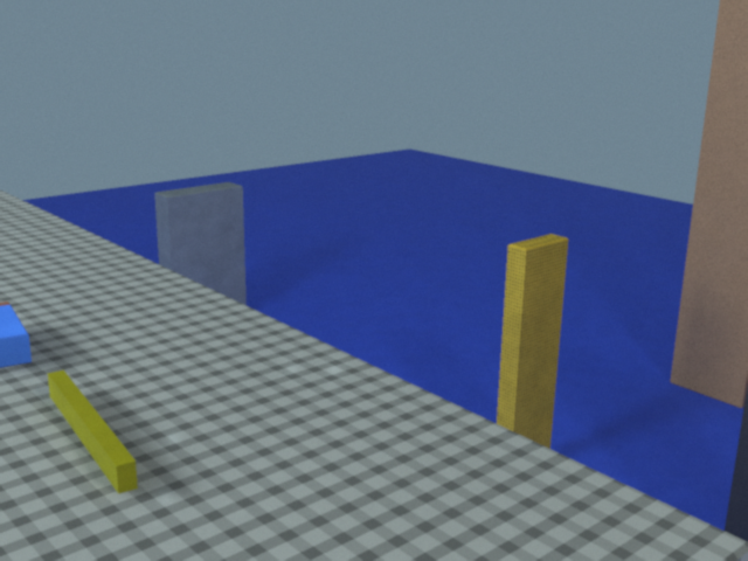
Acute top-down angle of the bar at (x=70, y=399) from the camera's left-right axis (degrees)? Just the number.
57

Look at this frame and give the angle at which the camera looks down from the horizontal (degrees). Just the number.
18

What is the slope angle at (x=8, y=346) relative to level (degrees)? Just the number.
90

